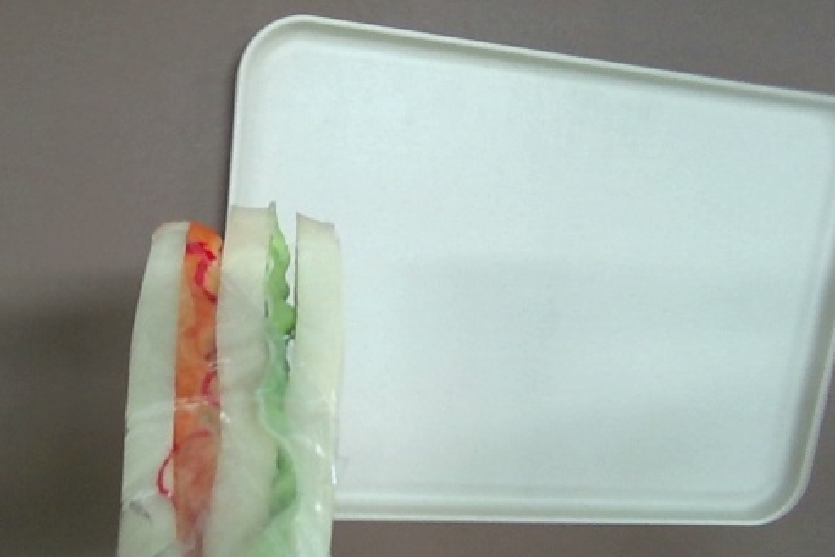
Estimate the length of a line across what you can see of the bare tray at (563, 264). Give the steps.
Actual size ≈ 27.6 cm
Edge pixels: (493, 520), (565, 56)
Size in pixels = √((565 − 493)² + (520 − 56)²) = 470 px
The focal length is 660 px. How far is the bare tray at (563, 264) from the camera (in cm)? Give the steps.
Depth = focal length × actual size / size in pixels = 660 × 27.6 / 470 = 38.8 cm
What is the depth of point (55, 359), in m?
0.35
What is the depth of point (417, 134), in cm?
36.0
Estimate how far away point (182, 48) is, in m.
0.34
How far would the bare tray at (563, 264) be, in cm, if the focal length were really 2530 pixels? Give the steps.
Depth = focal length × actual size / size in pixels = 2530 × 27.6 / 470 = 148.6 cm
